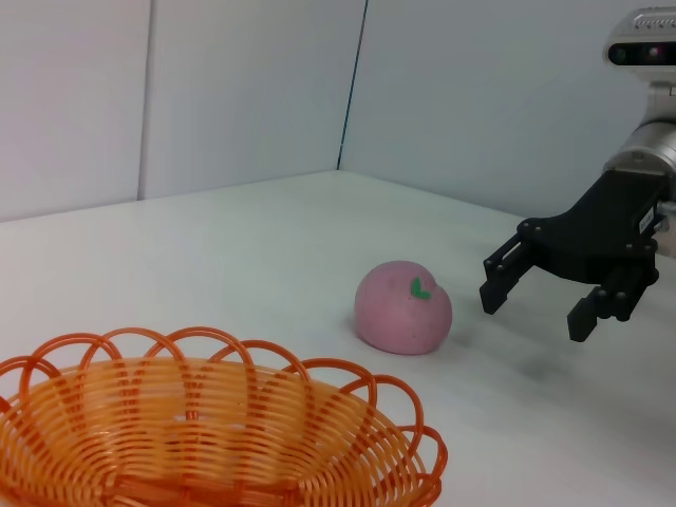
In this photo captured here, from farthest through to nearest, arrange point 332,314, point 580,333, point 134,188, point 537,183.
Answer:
point 537,183 > point 134,188 > point 332,314 > point 580,333

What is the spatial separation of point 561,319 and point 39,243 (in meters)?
0.41

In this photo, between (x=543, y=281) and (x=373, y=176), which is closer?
(x=543, y=281)

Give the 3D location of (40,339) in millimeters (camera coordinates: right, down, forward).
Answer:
(-164, 47, 367)

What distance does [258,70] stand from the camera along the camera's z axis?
0.69m

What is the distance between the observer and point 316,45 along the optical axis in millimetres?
772

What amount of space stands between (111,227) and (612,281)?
15.43 inches

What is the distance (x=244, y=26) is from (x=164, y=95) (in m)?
0.12

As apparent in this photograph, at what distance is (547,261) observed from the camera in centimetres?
39.7

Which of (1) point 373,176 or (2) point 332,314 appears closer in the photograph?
(2) point 332,314

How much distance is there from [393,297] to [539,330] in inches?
6.44

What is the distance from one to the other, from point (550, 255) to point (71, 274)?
0.32 metres

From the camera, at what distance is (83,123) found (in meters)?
0.53

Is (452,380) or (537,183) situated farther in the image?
(537,183)

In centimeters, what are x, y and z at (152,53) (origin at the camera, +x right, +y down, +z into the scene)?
(-15.5, -17.6, 56.3)

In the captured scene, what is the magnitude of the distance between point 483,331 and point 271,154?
38.6 cm

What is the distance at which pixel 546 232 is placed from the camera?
39.8cm

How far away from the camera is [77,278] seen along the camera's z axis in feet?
1.47

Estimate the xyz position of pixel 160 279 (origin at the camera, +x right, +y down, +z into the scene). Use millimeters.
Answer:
(-124, 17, 469)

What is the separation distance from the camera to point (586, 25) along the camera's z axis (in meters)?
0.75

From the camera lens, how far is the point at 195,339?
1.278ft

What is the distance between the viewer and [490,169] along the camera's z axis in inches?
32.97

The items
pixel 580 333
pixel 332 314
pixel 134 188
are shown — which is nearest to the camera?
pixel 580 333
